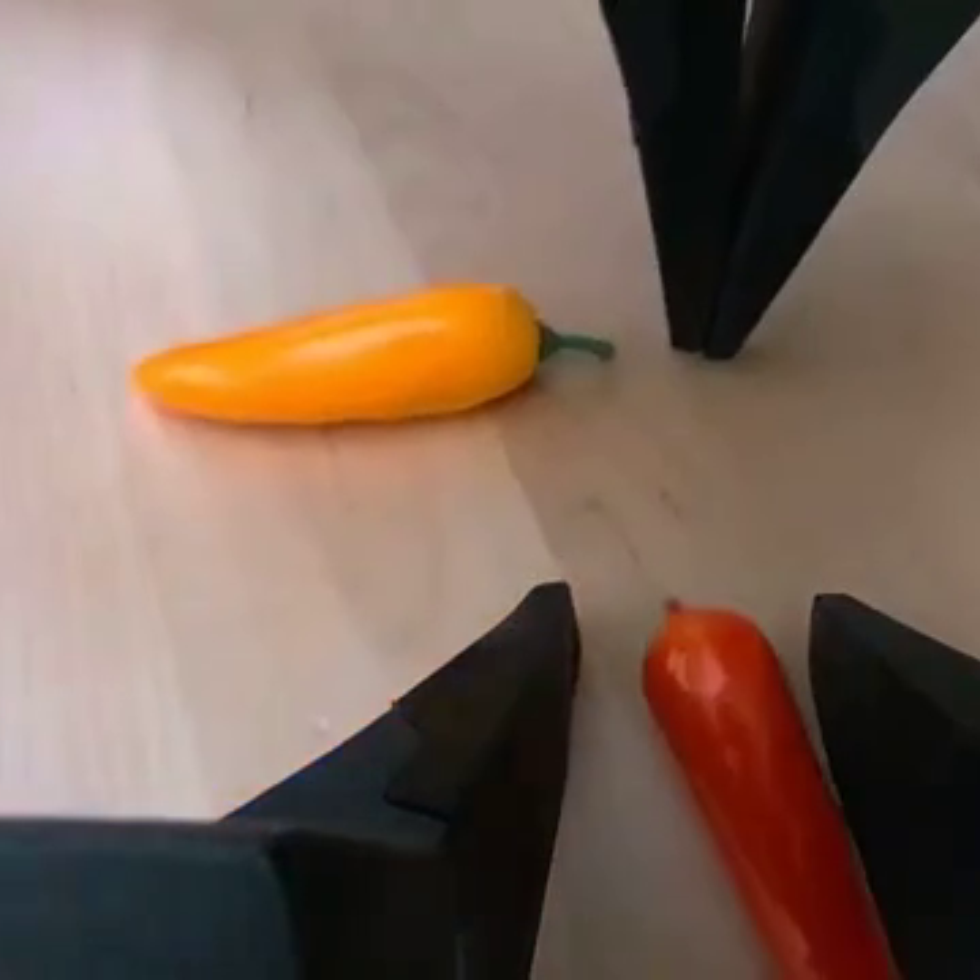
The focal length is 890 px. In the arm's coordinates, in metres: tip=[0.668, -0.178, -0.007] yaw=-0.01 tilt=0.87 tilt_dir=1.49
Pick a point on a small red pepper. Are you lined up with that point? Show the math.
Small red pepper: at (755, 793)
Spot straight below the gripper: (692, 652)
Offset right in the picture ≈ 0.005 m
Offset up in the picture ≈ -0.019 m
Picture right, in the arm's axes = (cos(yaw), sin(yaw)) = (cos(-0.01), sin(-0.01)) = (1.000, -0.010)
Picture up, in the arm's axes = (-sin(yaw), cos(yaw)) = (0.010, 1.000)
Move = offset right * picture right + offset up * picture up = 0.005 * (1.000, -0.010) + (-0.019) * (0.010, 1.000) = (0.005, -0.019) m
Target = tip + move = (0.668, -0.178) + (0.005, -0.019) = (0.673, -0.197) m
Length of the move = sqrt(0.005^2 + (-0.019)^2) = 0.01965 m
Lined up (within 0.02 m)? 0.01965 < 0.02, so yes
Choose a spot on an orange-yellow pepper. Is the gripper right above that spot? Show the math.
Orange-yellow pepper: at (347, 357)
Spot straight below the gripper: (692, 652)
Offset right in the picture ≈ -0.045 m
Offset up in the picture ≈ 0.034 m
Picture right, in the arm's axes = (cos(yaw), sin(yaw)) = (cos(-0.01), sin(-0.01)) = (1.000, -0.010)
Picture up, in the arm's axes = (-sin(yaw), cos(yaw)) = (0.010, 1.000)
Move = offset right * picture right + offset up * picture up = -0.045 * (1.000, -0.010) + 0.034 * (0.010, 1.000) = (-0.045, 0.034) m
Target = tip + move = (0.668, -0.178) + (-0.045, 0.034) = (0.623, -0.144) m
Length of the move = sqrt((-0.045)^2 + 0.034^2) = 0.056 m
Lined up (within 0.02 m)? 0.056 >= 0.02, so no
